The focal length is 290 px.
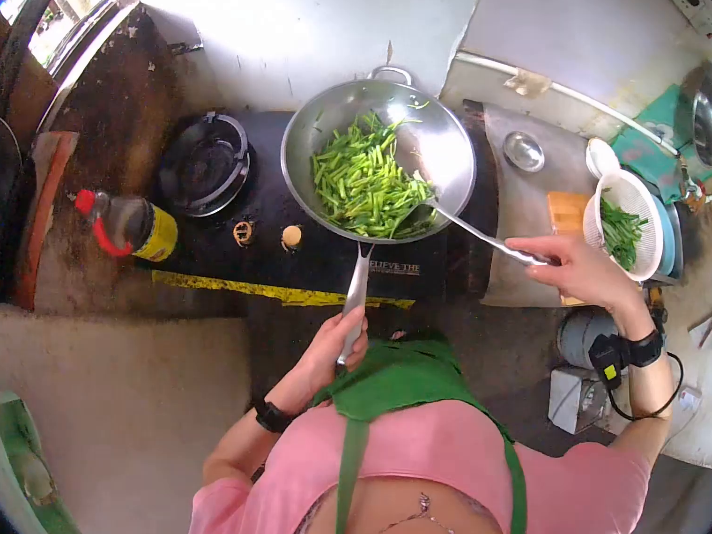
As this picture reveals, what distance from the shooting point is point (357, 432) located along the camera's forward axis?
22.7cm

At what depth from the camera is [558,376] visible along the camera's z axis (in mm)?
1165

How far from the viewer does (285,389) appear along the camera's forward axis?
0.348m

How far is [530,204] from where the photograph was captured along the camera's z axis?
1.792 ft

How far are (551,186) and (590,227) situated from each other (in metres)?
0.136

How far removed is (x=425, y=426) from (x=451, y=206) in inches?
15.29

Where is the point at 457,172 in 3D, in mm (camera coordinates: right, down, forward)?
(189, -177, 497)

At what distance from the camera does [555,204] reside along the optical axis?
1.795 feet

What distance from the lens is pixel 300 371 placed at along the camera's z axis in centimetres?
35.3

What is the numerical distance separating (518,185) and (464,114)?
235 millimetres

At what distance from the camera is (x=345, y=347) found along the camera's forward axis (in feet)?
1.291

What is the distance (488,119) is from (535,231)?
30.7cm

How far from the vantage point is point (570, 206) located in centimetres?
55.3

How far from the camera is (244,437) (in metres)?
0.313

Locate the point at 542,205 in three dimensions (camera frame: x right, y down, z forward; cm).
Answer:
(42.6, -13.8, 54.8)

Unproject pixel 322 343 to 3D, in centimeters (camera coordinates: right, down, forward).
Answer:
(-4.3, 9.9, 36.4)
